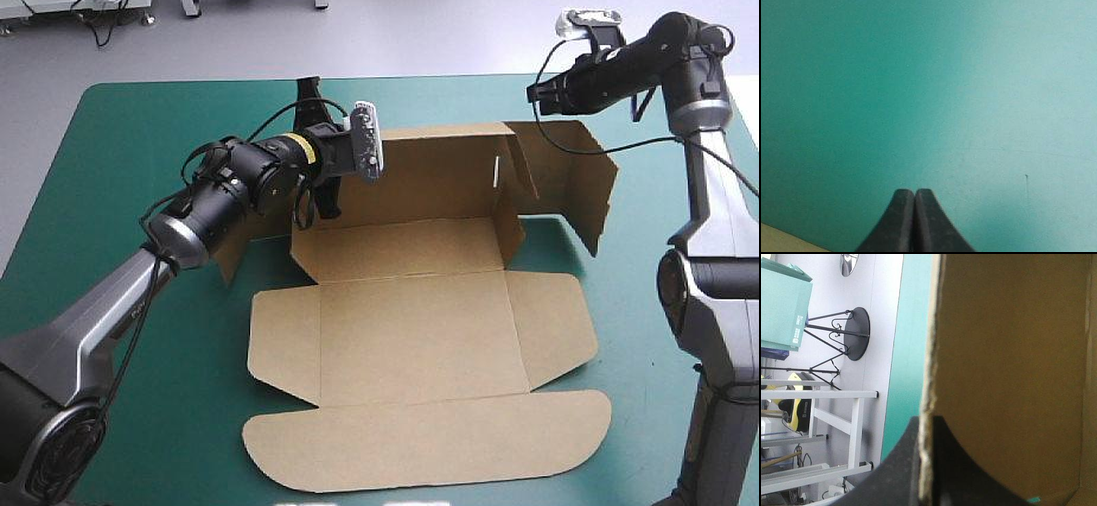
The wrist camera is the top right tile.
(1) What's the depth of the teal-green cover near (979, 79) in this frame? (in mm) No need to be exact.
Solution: ~300 mm
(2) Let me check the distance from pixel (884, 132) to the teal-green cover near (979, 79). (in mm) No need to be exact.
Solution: ~98 mm
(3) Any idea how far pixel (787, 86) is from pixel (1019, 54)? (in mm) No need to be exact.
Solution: ~230 mm
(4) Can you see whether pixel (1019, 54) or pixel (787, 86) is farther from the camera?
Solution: pixel (787, 86)
